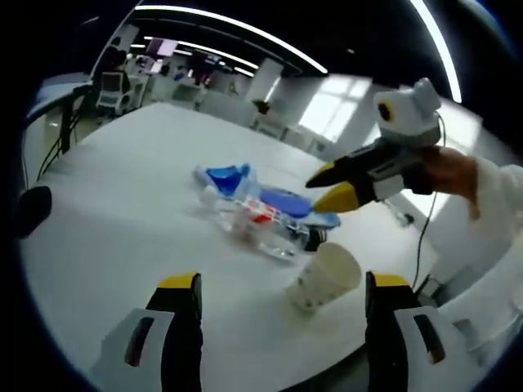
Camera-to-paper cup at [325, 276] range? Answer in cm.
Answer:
About 16.5cm
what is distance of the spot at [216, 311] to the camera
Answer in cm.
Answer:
About 14.7cm
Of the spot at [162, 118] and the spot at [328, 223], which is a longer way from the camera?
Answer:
The spot at [162, 118]
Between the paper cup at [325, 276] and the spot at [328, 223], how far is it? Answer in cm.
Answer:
About 17.3cm
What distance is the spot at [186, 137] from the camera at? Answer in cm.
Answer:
About 48.1cm
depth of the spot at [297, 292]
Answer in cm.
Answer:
About 19.9cm
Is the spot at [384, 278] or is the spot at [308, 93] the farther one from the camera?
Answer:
The spot at [308, 93]
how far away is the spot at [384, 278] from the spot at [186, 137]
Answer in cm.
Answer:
About 59.6cm
